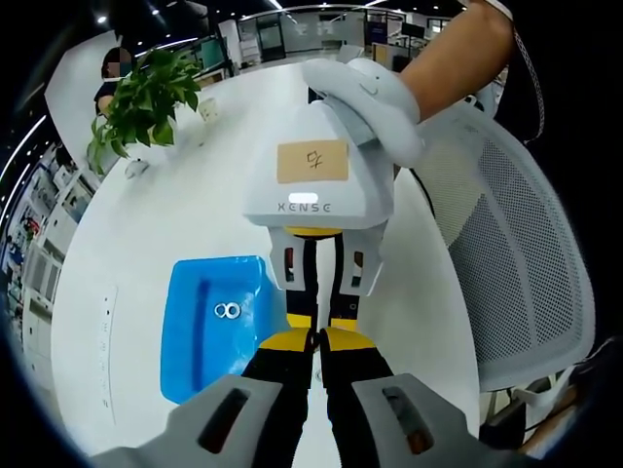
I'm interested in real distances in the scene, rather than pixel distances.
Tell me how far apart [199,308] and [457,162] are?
1.519 ft

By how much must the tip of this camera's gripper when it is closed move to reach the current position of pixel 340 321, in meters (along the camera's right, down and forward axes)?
(0.016, 0.011, 0.039)

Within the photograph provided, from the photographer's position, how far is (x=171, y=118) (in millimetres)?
357

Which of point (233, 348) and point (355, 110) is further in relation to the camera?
point (233, 348)

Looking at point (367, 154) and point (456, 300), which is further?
point (456, 300)

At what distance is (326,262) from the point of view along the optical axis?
0.831 feet

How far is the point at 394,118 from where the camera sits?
2.38 inches

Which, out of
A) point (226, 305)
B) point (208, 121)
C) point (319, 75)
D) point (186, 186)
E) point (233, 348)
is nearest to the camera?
point (319, 75)

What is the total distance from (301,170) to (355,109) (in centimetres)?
3.1

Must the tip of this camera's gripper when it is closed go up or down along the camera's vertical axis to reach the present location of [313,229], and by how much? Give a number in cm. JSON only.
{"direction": "up", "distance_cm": 6.1}

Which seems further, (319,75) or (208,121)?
(208,121)

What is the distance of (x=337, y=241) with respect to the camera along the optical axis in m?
0.15

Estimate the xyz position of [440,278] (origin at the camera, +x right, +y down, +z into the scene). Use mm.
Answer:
(158, 55, 223)

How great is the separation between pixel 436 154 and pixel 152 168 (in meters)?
0.75

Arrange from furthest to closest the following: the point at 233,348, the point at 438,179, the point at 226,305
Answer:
the point at 438,179 > the point at 226,305 > the point at 233,348

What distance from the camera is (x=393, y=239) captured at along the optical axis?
26.2cm

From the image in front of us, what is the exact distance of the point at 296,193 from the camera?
71 mm

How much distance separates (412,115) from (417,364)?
0.23 metres

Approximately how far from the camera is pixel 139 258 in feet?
0.92

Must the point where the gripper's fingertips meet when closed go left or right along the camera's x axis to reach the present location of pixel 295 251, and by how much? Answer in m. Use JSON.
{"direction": "left", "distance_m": 0.019}

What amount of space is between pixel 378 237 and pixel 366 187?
0.07 meters

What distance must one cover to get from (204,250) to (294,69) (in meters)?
1.26

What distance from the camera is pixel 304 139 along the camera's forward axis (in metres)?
0.07

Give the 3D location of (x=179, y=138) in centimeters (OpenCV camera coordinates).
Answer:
(-47.7, -33.5, 54.6)

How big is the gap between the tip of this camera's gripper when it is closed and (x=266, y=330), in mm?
103

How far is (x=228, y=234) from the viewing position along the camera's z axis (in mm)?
292

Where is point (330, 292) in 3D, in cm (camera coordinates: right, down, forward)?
(1.7, 6.6, 23.2)
